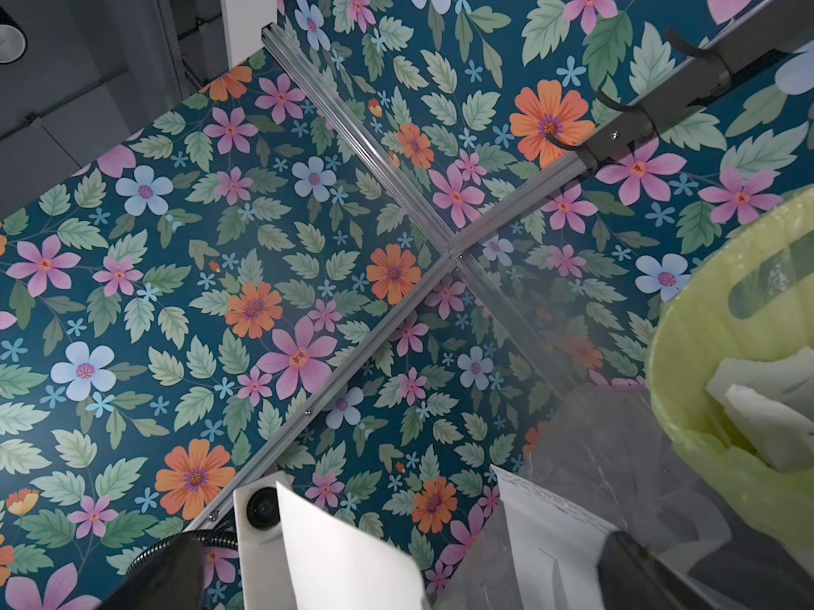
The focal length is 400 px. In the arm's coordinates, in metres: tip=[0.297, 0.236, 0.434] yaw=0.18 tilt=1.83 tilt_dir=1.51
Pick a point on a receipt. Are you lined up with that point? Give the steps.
Receipt: pixel (355, 583)
Where the gripper would land if it went straight down: (409, 572)
Gap right in the picture ≈ -0.020 m
Gap up in the picture ≈ 0.016 m (measured parallel to the ground, though from here the point appears below the landing spot)
Picture right, in the arm's axes = (cos(yaw), sin(yaw)) = (cos(0.18), sin(0.18)) = (0.984, 0.179)
Picture up, in the arm's axes = (-sin(yaw), cos(yaw)) = (-0.179, 0.984)
Move = gap right * picture right + gap up * picture up = -0.020 * (0.984, 0.179) + 0.016 * (-0.179, 0.984) = (-0.023, 0.012) m
Target = tip + move = (0.297, 0.236) + (-0.023, 0.012) = (0.274, 0.248) m
Distance to move = sqrt((-0.023)^2 + 0.012^2) = 0.026 m
Lined up (within 0.02 m)? 0.026 >= 0.02, so no
